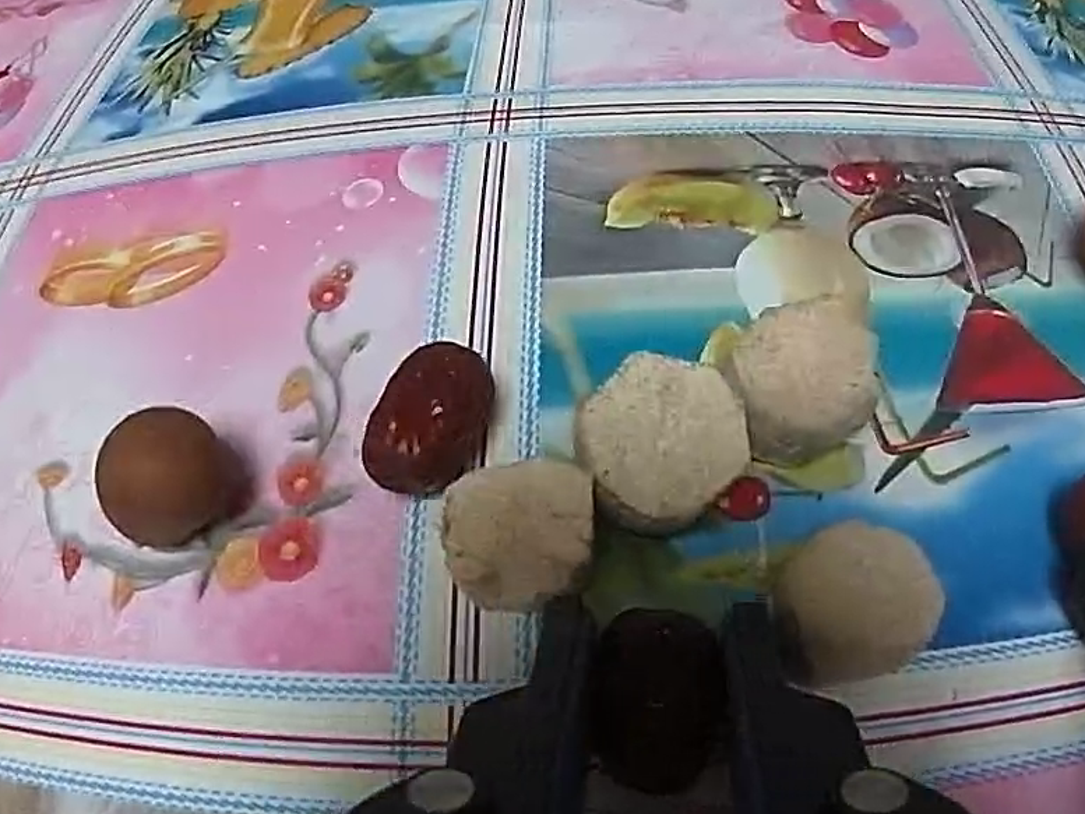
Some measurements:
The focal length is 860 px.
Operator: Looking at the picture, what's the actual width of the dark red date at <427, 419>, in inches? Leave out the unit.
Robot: 0.8
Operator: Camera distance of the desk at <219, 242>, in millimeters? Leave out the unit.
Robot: 177
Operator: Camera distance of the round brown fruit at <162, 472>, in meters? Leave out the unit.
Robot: 0.122
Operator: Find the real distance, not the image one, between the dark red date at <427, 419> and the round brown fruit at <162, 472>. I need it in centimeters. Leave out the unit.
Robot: 4.5
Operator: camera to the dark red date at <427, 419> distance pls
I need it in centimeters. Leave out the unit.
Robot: 13.6
